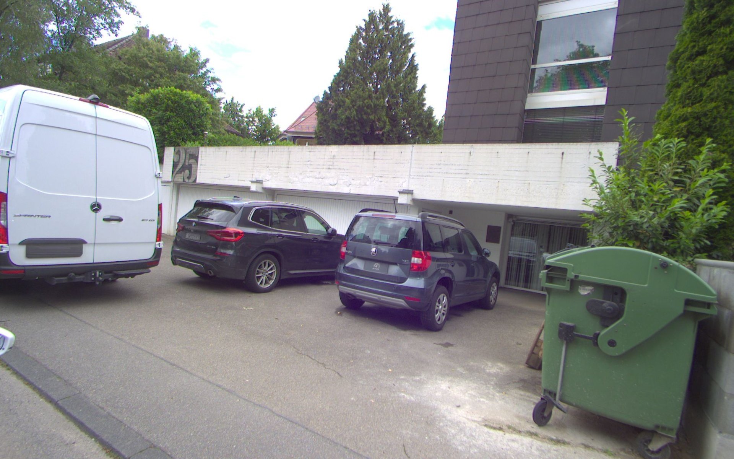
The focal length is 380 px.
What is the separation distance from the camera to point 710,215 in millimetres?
3607

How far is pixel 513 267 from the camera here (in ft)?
44.3

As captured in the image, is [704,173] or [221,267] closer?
[704,173]

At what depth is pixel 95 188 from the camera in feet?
16.1

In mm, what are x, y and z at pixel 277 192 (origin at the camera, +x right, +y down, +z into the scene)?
(-3093, -1554, 12774)

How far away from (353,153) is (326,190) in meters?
1.33

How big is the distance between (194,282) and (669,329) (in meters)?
7.17

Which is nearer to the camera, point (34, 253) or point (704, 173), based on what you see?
point (704, 173)

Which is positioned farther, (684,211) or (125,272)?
(125,272)

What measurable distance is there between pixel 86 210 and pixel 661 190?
257 inches

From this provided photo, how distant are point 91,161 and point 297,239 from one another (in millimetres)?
3544

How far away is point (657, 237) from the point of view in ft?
12.4

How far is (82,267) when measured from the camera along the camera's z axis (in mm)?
4815

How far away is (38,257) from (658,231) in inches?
270

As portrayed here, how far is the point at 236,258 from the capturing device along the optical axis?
6.31 meters

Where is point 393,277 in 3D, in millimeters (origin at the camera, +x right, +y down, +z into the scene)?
(361, 521, 5373)

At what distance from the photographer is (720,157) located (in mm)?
3889

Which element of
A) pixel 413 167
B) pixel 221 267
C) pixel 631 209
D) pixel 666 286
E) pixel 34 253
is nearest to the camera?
pixel 666 286

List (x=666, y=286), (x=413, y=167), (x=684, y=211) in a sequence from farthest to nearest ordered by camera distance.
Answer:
(x=413, y=167) → (x=684, y=211) → (x=666, y=286)

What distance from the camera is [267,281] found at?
23.0 feet

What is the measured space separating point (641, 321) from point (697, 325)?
1.02 feet

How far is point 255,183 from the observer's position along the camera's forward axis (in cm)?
1211

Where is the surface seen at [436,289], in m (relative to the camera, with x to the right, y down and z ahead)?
(0.96, 0.68, 5.36)
